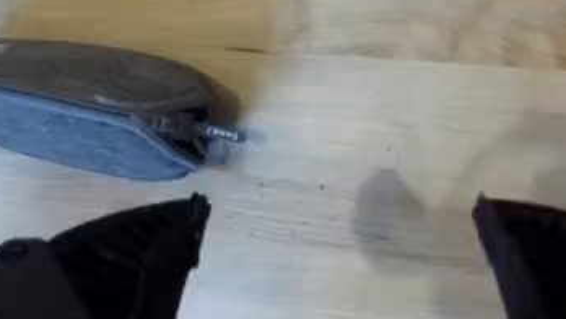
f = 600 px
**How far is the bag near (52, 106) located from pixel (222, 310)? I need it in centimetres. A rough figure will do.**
18 centimetres

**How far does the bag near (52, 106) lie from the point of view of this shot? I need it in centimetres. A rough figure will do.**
39 centimetres

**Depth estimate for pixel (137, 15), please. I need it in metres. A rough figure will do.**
0.47 metres

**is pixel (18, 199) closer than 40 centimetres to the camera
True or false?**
false

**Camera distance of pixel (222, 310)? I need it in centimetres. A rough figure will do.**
44 centimetres

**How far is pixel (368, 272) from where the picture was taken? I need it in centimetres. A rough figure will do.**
41 centimetres

